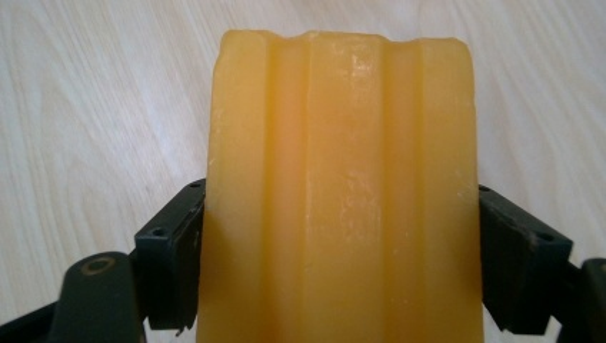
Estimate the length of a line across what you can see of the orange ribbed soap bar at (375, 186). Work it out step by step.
Actual span ~ 6.7 cm
Edges: (206, 186), (476, 186)
Span in pixels = 476 - 206 = 270 px
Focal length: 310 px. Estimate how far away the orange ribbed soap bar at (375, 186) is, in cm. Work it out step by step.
Distance = focal length * actual span / span in pixels = 310 * 6.7 / 270 = 7.7 cm
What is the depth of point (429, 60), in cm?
8.0
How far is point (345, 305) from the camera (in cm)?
7.1
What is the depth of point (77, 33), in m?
0.143
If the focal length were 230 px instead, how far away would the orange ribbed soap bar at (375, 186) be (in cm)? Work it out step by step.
Distance = focal length * actual span / span in pixels = 230 * 6.7 / 270 = 5.7 cm
